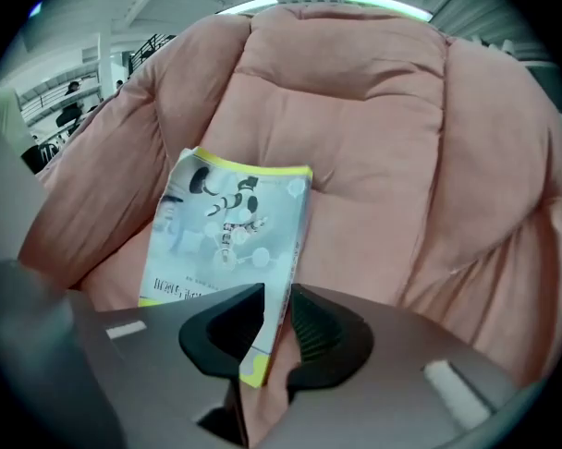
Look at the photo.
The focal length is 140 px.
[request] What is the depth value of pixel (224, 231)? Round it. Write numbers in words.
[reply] seventeen centimetres
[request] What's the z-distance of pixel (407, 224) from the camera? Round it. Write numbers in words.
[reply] eleven centimetres
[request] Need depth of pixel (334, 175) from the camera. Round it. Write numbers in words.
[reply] fifteen centimetres
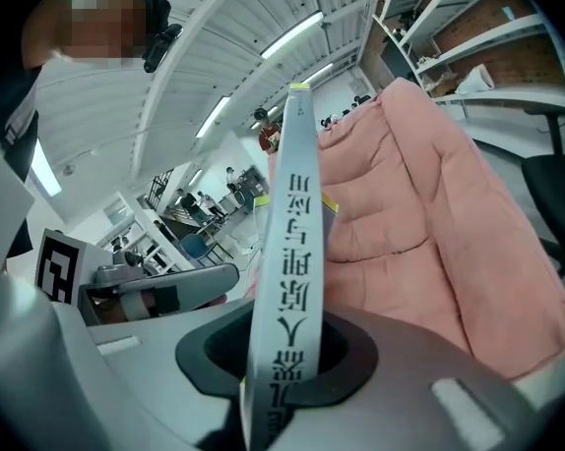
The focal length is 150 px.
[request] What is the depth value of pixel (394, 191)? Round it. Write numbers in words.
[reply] thirty-nine centimetres
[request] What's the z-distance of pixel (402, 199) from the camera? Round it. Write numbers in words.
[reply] thirty-seven centimetres
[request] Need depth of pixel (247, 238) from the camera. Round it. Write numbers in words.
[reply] two hundred ninety centimetres
